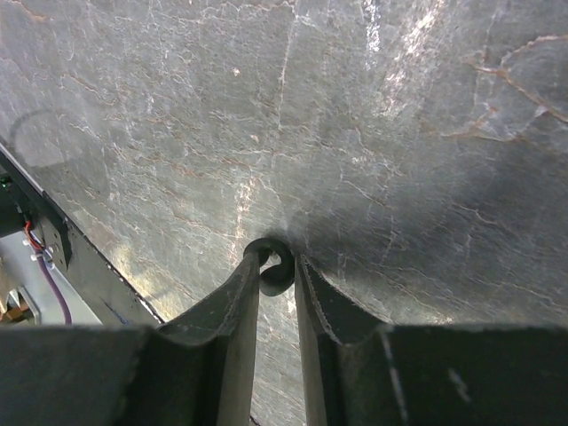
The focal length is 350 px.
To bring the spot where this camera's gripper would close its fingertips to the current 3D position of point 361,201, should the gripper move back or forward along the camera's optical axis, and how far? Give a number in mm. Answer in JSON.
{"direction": "back", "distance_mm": 27}

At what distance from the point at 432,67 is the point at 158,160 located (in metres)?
0.150

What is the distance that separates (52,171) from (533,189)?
35.9cm

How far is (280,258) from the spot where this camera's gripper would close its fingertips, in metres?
0.007

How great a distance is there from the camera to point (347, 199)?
4.92 inches

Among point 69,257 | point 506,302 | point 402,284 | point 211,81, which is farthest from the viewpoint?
point 69,257

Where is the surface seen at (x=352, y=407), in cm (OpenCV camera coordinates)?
(1.2, 3.4, 6.1)

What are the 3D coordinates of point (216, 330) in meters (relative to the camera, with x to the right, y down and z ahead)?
(-0.014, 0.025, 0.074)

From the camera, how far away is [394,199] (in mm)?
114

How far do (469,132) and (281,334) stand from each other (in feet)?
0.441

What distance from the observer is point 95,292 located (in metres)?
0.359

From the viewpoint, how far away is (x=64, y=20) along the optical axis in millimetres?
202

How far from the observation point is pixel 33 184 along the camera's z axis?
370 mm

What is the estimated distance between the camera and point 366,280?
0.134m

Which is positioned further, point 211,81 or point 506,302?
point 211,81

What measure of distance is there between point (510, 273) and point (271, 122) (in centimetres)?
9.4

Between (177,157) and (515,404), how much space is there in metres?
0.175

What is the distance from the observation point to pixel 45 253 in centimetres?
43.3

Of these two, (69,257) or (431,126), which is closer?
(431,126)

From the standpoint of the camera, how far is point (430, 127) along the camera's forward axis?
9.8 centimetres

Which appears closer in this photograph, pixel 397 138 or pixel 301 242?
pixel 397 138

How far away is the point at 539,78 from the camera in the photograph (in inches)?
3.12

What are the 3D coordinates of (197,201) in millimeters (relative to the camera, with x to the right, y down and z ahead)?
(-45, -7, 185)

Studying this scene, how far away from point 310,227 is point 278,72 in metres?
0.060

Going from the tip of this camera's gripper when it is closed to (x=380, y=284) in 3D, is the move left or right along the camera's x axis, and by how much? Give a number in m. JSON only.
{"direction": "right", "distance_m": 0.039}

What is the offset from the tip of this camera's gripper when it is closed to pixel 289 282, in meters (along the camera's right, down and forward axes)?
(0.005, 0.010, 0.007)

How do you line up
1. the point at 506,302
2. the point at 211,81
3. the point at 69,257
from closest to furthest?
the point at 506,302, the point at 211,81, the point at 69,257
